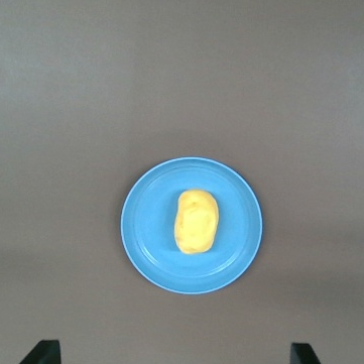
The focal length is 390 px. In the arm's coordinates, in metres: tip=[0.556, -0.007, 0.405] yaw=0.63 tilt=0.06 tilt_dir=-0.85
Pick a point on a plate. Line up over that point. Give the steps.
Plate: pixel (147, 237)
Spot straight below the gripper: (192, 207)
Gap right in the picture ≈ -0.067 m
Gap up in the picture ≈ -0.049 m
Picture right, in the arm's axes = (cos(yaw), sin(yaw)) = (cos(0.63), sin(0.63)) = (0.808, 0.589)
Picture up, in the arm's axes = (-sin(yaw), cos(yaw)) = (-0.589, 0.808)
Move = gap right * picture right + gap up * picture up = -0.067 * (0.808, 0.589) + (-0.049) * (-0.589, 0.808) = (-0.025, -0.079) m
Target = tip + move = (0.556, -0.007) + (-0.025, -0.079) = (0.531, -0.086) m
Length of the move = sqrt((-0.025)^2 + (-0.079)^2) = 0.083 m
Lined up before the move (within 0.02 m)? 0.083 >= 0.02, so no
